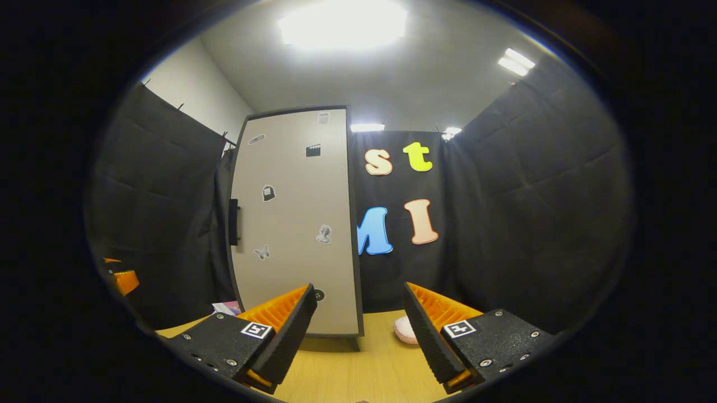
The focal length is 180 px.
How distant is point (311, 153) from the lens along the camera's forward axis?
496mm

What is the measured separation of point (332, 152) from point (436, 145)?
1077 mm

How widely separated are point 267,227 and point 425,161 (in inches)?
45.30

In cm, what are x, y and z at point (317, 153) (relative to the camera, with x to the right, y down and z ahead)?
(-12.6, -17.4, 49.6)

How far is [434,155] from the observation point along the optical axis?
1.23 meters

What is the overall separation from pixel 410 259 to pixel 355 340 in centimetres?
64.2

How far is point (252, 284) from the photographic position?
428 mm

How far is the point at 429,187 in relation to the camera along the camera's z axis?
114.8cm

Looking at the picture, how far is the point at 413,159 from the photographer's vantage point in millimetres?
1227

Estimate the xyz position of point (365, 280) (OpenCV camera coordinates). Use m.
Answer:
(0.034, 0.519, 0.992)

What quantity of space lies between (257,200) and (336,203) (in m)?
0.25

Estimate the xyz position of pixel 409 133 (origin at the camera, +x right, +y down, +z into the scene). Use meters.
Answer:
(0.411, -0.672, 1.317)

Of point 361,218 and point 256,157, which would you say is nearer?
point 256,157

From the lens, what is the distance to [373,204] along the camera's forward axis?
1126mm

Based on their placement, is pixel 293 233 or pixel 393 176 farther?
pixel 393 176

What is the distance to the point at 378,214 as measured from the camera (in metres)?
1.10

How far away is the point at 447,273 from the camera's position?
97.5 cm

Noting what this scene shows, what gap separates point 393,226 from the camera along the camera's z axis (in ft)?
3.54

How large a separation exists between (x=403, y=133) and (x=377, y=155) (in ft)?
1.15

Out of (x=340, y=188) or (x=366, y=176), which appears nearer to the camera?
(x=340, y=188)

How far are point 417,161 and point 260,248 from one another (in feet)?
3.81
